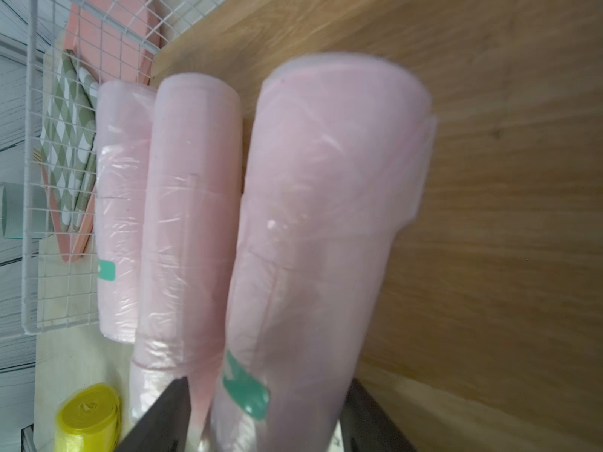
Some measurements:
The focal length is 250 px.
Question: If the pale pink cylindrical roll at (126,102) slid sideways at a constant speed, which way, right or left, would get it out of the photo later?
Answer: Right

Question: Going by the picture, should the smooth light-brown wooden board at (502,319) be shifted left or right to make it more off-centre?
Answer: Right

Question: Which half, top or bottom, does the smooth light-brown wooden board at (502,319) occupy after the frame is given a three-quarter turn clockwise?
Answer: Top

